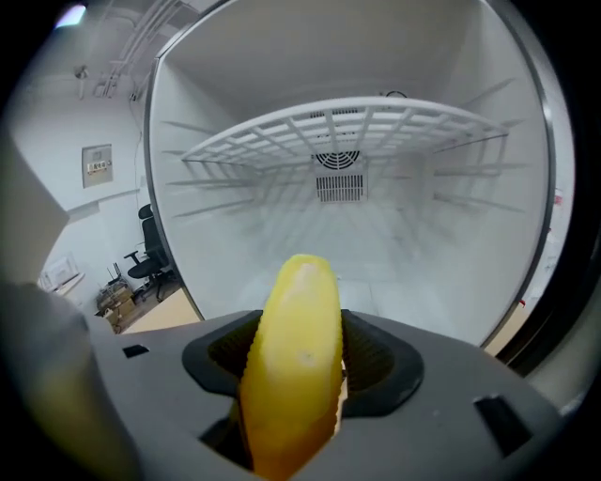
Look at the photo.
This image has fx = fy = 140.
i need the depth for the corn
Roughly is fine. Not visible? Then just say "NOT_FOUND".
8 cm
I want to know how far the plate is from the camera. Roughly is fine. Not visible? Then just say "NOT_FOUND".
NOT_FOUND
